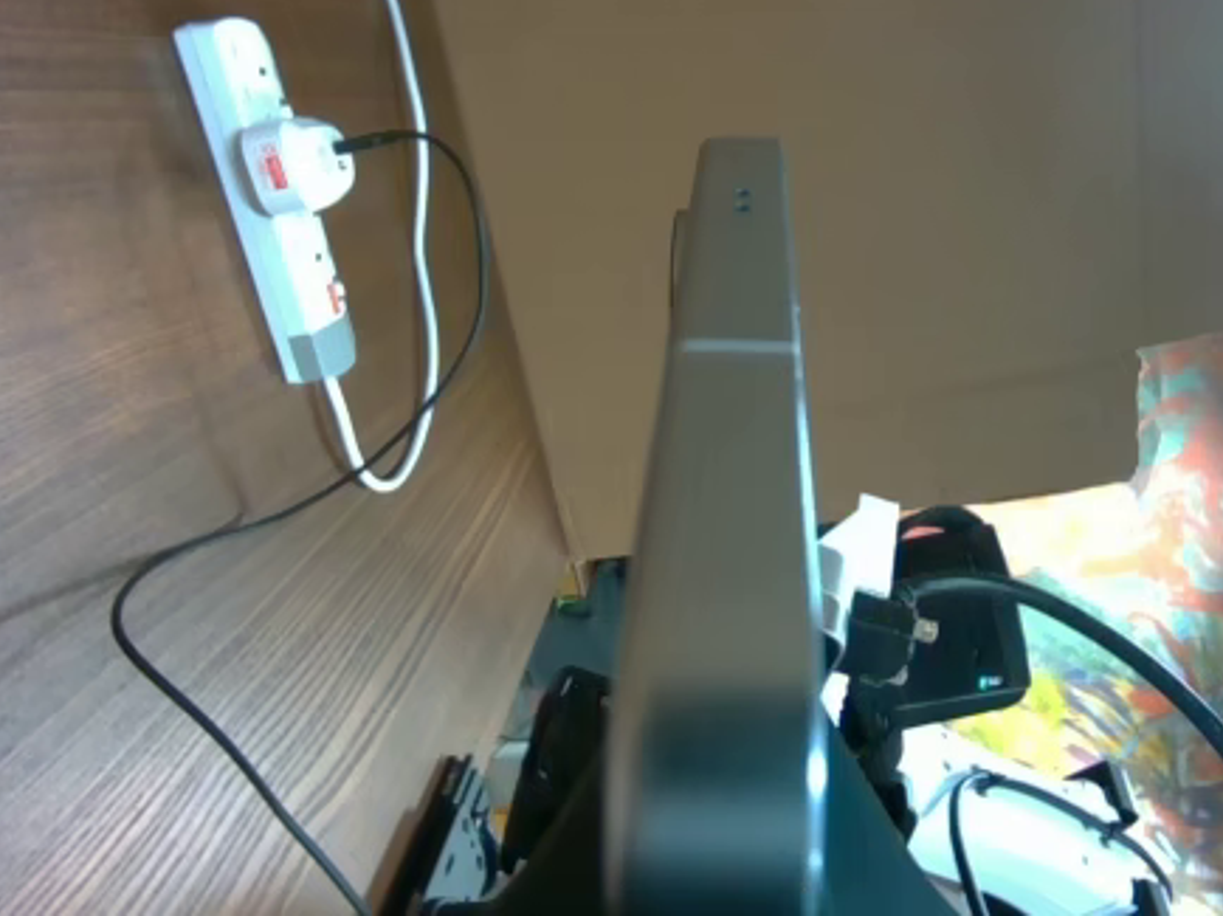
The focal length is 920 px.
### Width of the plug near (302, 173) please. A rough figure will do.
It measures about 46mm.

### Estimate the distance from the camera to the plug near (302, 173). A rough figure will do.
Looks like 485mm.

